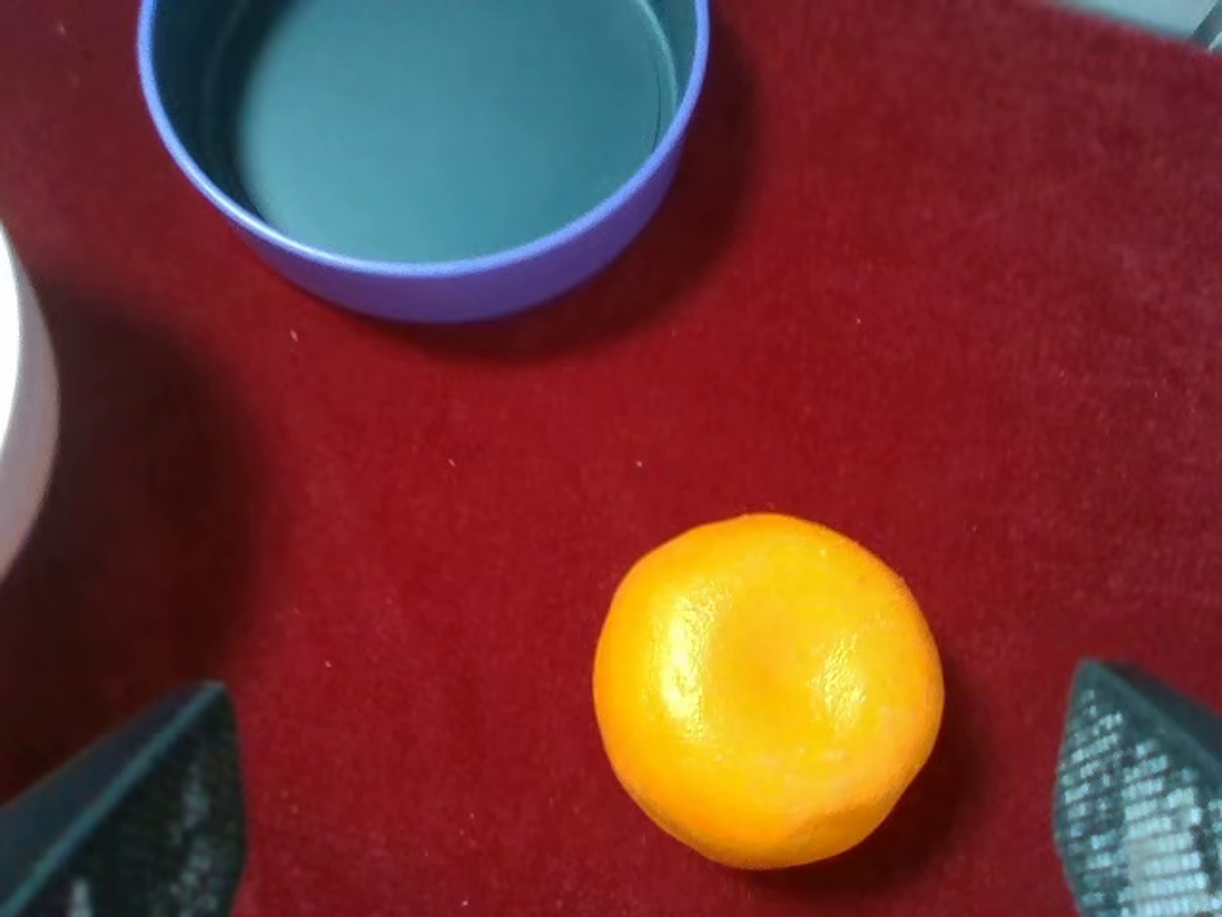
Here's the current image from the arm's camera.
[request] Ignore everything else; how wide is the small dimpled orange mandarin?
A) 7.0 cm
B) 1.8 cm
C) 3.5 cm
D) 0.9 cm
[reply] A) 7.0 cm
